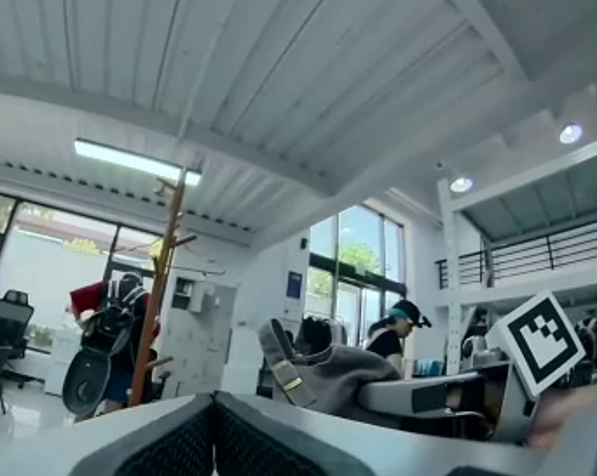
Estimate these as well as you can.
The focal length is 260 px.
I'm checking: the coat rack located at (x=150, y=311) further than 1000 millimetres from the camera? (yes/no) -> No
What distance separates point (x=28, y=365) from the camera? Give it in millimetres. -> 1828
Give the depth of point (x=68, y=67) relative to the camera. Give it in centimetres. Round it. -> 136
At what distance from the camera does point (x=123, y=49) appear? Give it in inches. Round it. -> 55
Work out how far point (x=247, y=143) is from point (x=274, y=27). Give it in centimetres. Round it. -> 113
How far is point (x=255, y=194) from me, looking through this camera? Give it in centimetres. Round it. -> 337
